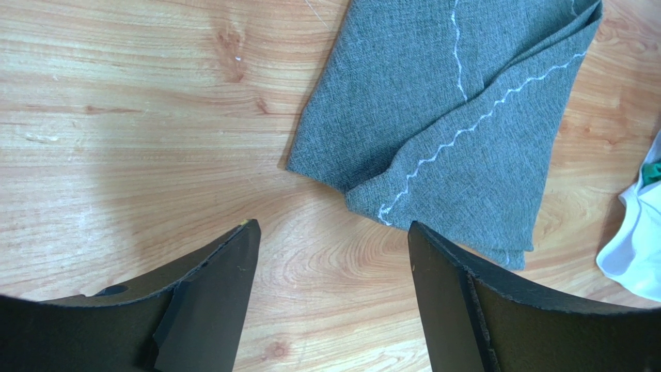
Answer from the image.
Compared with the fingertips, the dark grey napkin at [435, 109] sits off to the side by 7.1 centimeters to the right.
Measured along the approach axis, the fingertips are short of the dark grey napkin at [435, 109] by 11.7 centimeters.
